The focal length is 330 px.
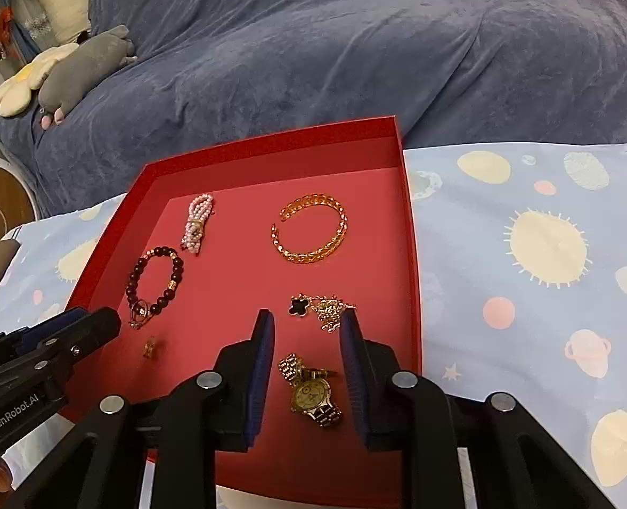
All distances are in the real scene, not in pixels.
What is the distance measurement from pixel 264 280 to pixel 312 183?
0.315 feet

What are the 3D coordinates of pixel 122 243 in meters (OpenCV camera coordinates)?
(-0.169, -0.007, 0.257)

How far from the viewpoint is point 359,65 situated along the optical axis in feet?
1.87

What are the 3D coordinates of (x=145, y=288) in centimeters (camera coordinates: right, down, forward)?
(-14.2, 3.1, 25.2)

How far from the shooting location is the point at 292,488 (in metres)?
0.14

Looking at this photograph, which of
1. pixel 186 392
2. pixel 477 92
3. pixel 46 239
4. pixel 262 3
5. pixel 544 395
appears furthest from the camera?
pixel 262 3

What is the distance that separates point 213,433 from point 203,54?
0.89 metres

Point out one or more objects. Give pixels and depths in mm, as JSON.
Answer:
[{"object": "gold watch", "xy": [312, 393], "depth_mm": 159}]

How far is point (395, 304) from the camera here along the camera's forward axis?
0.19 meters

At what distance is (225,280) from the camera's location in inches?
9.34

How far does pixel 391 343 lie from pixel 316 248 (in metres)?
0.09

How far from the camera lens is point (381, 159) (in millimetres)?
254

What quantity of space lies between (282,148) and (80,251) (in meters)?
0.26

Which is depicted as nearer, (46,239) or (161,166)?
(161,166)

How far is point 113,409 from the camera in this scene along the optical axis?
0.07 m

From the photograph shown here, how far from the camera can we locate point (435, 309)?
0.18 m

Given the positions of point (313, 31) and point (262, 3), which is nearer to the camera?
point (313, 31)

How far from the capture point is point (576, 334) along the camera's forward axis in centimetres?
14.5
